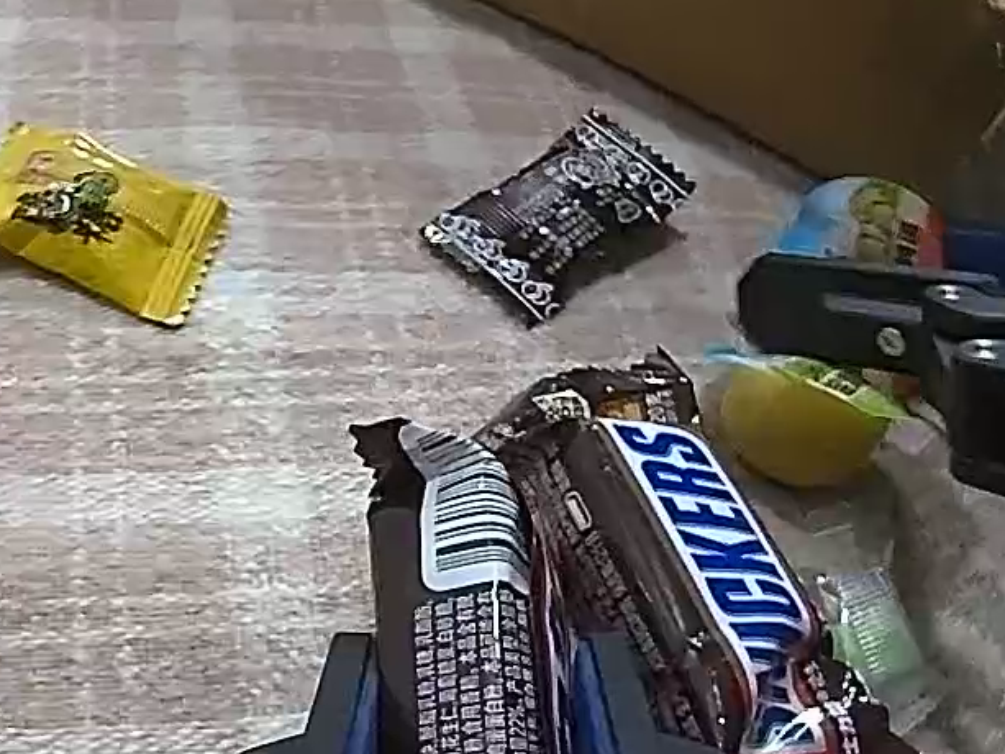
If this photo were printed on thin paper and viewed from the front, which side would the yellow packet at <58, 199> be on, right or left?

left

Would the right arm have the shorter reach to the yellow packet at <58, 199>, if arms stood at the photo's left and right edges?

no

